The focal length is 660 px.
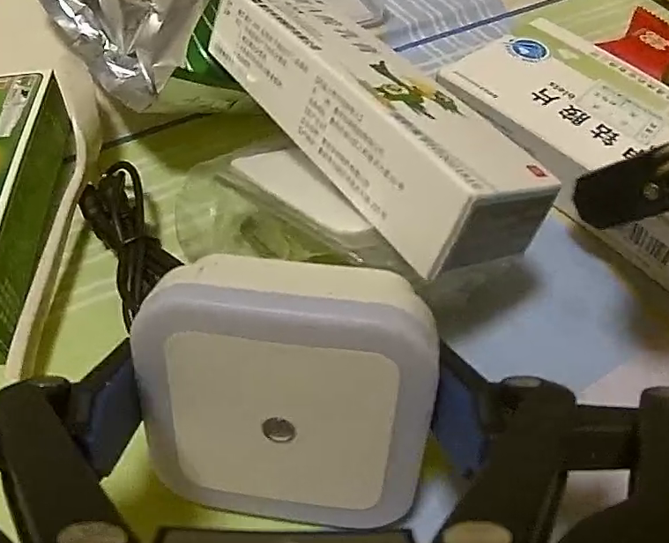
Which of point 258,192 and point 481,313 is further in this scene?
point 481,313

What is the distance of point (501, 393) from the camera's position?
0.107m

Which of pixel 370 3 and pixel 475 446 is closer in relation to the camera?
pixel 475 446

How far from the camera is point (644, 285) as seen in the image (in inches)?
8.20

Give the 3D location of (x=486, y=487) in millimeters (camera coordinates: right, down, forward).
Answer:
(19, 26, 76)

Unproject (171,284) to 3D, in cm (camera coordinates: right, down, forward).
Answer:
(-3.0, 0.3, 11.8)

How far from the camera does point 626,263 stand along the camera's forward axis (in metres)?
0.215

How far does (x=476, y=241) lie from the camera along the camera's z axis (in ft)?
0.508

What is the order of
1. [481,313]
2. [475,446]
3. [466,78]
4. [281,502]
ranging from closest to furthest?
[475,446] → [281,502] → [481,313] → [466,78]

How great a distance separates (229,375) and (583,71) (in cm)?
19.1

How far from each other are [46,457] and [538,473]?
62 millimetres

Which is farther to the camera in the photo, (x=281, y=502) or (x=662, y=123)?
(x=662, y=123)

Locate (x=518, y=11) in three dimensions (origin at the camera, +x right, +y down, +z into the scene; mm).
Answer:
(97, -131, 311)

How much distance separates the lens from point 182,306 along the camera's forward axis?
116mm

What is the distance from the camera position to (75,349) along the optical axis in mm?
194

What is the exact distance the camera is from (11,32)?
0.982 feet

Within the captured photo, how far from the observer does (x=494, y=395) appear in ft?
0.355

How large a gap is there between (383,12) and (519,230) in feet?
0.607

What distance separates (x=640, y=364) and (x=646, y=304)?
24 millimetres

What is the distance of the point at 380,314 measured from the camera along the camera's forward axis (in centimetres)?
11.3

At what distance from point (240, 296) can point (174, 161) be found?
14.5 centimetres

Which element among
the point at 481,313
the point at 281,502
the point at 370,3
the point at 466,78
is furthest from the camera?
the point at 370,3
